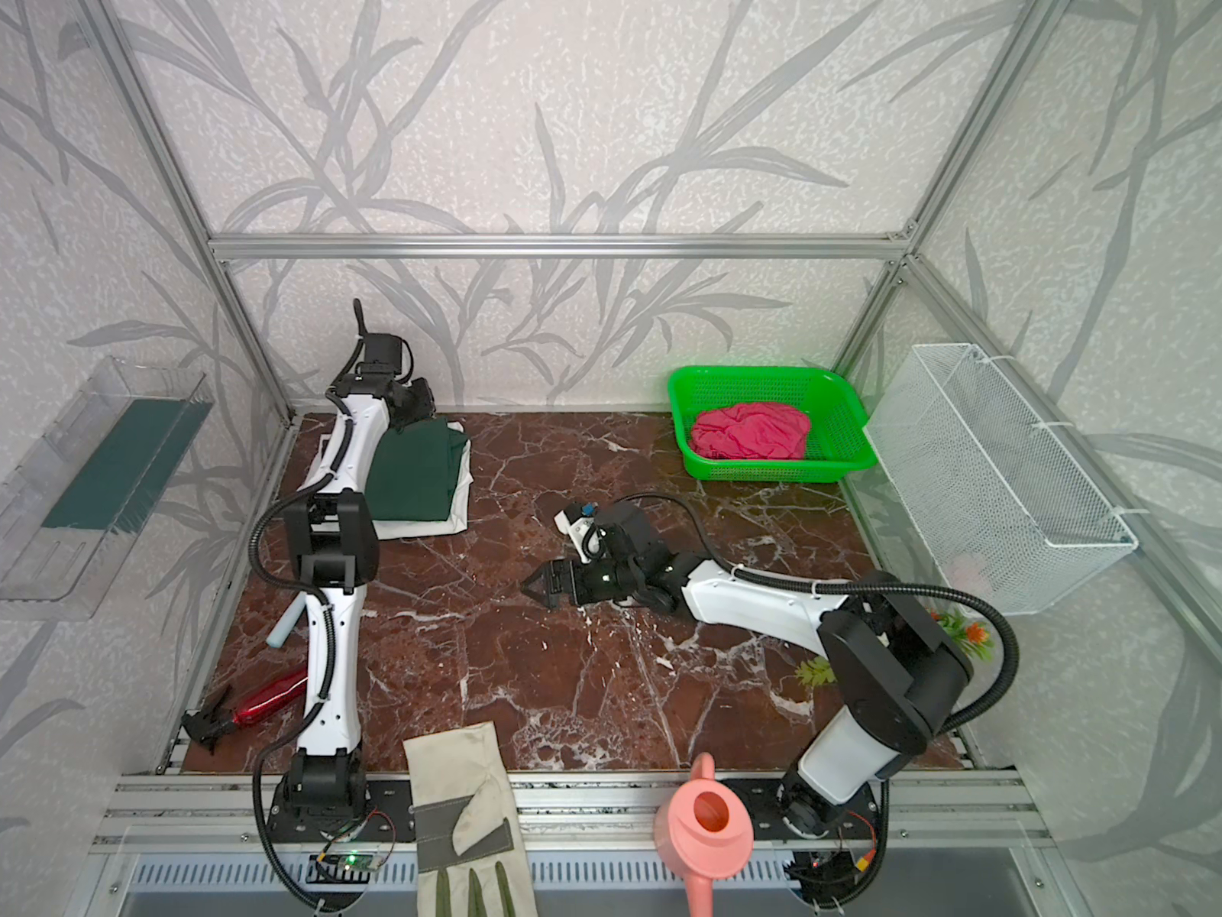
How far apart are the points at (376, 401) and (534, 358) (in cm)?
48.1
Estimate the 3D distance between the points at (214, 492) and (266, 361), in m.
0.292
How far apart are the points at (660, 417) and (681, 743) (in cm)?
66.7
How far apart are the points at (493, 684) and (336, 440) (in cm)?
43.8
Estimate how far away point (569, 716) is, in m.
0.835
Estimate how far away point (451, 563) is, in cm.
100.0
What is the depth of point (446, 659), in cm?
88.7
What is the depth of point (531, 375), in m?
1.225
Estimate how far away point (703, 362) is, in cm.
120.4
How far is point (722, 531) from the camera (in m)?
1.045
